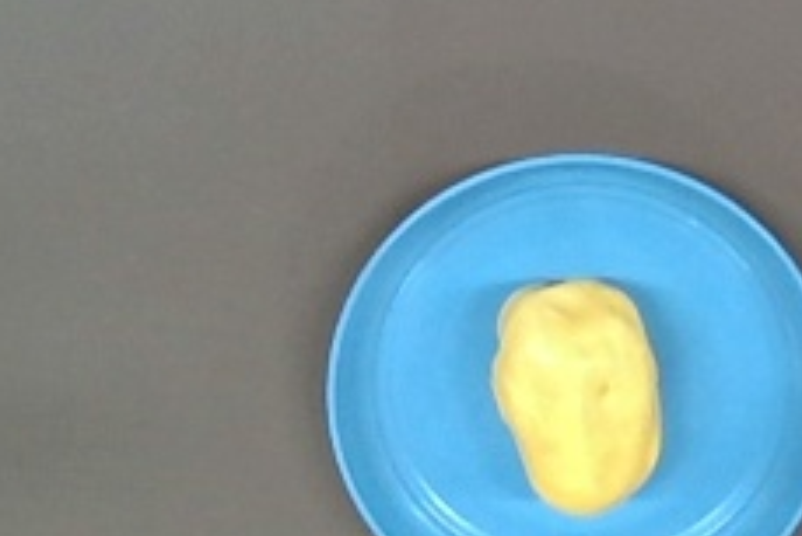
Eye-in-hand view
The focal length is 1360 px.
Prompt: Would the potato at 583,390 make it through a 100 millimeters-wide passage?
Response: Yes.

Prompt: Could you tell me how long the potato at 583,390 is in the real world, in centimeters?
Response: I'd say 9 centimeters.

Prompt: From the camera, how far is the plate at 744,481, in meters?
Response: The plate at 744,481 sits about 0.55 meters away.

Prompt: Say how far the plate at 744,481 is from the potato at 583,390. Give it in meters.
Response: Estimated: 0.09 meters.

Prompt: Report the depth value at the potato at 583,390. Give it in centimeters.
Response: Estimated at 49 centimeters.

